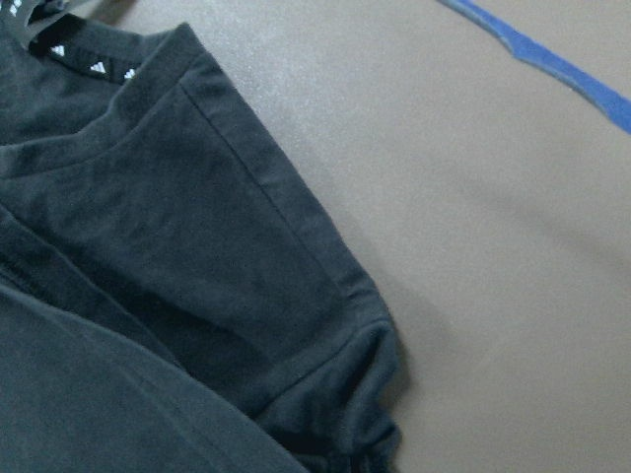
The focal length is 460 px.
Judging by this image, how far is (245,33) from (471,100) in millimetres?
100

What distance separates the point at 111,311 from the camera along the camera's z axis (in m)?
0.177

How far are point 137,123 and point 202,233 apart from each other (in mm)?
53

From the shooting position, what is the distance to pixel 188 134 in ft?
0.609

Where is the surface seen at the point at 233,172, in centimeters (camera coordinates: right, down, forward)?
(-3.4, -2.5, 18.3)

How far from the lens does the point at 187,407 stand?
0.145 meters

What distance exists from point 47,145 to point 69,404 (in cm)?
10.3

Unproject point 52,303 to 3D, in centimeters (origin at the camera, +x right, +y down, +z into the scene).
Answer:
(-10.3, 2.7, 17.8)

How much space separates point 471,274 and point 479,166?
0.040 meters

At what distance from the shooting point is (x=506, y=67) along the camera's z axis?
0.559 ft

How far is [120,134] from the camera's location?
18.7cm

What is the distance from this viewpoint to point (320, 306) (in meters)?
0.166

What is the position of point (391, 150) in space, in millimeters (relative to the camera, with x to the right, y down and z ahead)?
(29, -32, 174)

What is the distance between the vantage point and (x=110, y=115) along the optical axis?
0.612 feet

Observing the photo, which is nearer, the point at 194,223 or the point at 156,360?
the point at 156,360

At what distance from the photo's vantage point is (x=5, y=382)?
0.158 metres

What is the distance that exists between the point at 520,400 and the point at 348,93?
0.128m

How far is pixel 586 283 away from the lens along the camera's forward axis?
15.3cm

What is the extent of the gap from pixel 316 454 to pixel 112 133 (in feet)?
0.481

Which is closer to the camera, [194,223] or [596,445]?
[596,445]

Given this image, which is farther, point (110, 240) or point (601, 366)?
point (110, 240)
